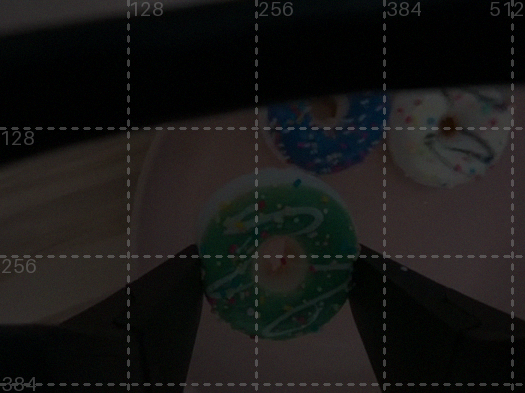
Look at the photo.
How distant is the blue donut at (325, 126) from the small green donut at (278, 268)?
Roughly 7.1cm.
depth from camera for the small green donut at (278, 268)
Roughly 10.5cm.
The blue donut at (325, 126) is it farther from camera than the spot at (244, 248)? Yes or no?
Yes.
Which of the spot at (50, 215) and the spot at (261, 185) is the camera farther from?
The spot at (50, 215).
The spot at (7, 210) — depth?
Roughly 16.6cm.
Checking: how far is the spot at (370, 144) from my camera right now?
Roughly 15.4cm.
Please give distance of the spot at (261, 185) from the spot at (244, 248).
Roughly 1.7cm.
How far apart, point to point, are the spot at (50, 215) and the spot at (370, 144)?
Roughly 15.4cm.
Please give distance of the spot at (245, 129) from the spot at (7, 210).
Roughly 12.3cm.
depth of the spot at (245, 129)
Roughly 15.1cm.
